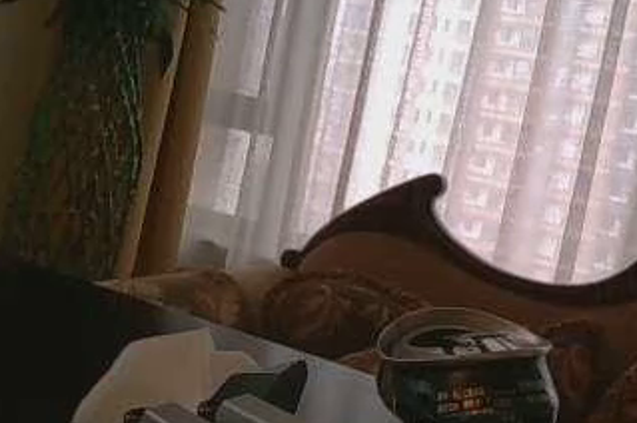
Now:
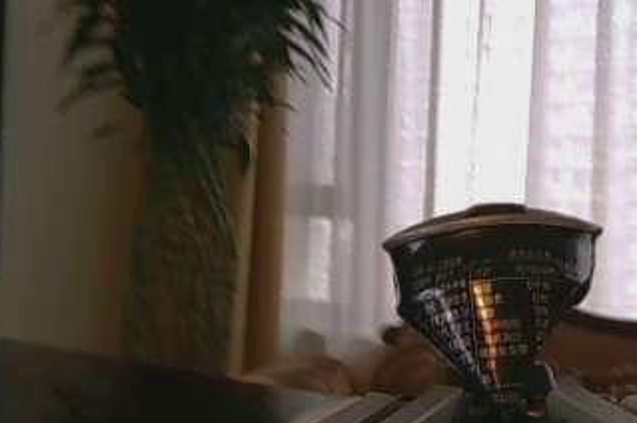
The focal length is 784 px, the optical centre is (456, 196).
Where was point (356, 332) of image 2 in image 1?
[258, 250]
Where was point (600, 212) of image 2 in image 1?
[522, 169]
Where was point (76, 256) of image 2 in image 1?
out of view
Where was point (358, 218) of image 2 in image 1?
[278, 136]
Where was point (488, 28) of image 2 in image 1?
out of view
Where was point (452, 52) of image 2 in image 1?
out of view
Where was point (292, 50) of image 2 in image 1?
out of view
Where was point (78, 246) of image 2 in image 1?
out of view
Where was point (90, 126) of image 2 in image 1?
out of view
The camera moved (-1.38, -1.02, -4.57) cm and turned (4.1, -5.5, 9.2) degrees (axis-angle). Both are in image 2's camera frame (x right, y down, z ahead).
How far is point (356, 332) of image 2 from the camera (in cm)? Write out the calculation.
In image 1: (258, 250)
Lens distortion: small
Corrected for the turn = (258, 250) rotated by (-4.1, 5.5, -9.2) degrees = (350, 330)
Disparity in x = 350 - 356 = -6 px, too small to triangulate
Estimated depth ~ 272.8 cm
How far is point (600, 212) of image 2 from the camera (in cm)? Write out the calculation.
In image 1: (522, 169)
Lens distortion: small
Corrected for the turn = (522, 169) rotated by (-4.1, 5.5, -9.2) degrees = (598, 209)
Disparity in y = 209 - 212 = -3 px, too small to triangulate
Estimated depth ~ 234.9 cm
